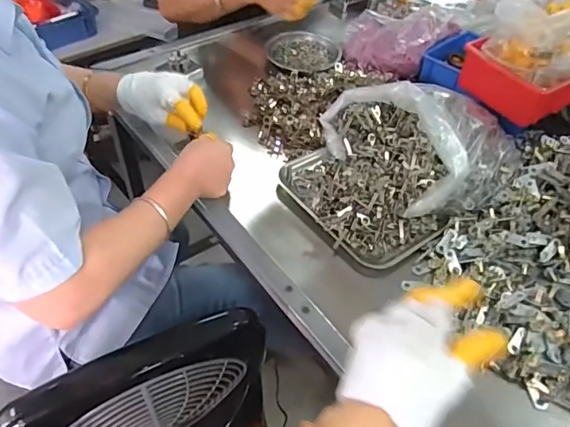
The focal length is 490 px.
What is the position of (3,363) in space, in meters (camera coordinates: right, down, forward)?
(-0.362, 0.194, 0.614)

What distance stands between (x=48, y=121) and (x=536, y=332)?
0.515 metres

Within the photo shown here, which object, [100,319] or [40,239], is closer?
[40,239]

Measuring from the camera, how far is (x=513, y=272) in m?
0.551

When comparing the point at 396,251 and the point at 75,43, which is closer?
the point at 396,251

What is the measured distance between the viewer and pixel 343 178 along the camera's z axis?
64.1 centimetres

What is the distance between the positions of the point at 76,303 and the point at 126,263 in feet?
0.190

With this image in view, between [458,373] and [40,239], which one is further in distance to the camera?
[40,239]

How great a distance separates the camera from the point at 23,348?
0.597m

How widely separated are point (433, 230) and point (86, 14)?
1.347 meters

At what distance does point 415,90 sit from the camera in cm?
62.3

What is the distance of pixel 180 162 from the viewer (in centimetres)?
55.2

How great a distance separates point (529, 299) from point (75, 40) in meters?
1.411

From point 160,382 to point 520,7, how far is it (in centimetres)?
62.9

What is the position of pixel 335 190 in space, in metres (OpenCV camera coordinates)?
(0.066, -0.029, 0.627)

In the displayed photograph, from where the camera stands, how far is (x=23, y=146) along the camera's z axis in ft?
1.302

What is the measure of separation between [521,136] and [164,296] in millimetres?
575

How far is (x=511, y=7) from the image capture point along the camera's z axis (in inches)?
25.05

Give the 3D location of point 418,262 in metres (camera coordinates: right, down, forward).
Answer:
(0.156, 0.057, 0.569)

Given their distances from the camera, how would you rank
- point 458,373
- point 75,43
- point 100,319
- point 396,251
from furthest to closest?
1. point 75,43
2. point 100,319
3. point 396,251
4. point 458,373

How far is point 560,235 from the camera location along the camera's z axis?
1.908 ft

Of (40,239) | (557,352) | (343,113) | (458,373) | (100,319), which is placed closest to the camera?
(458,373)

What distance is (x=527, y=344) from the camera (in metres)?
0.478
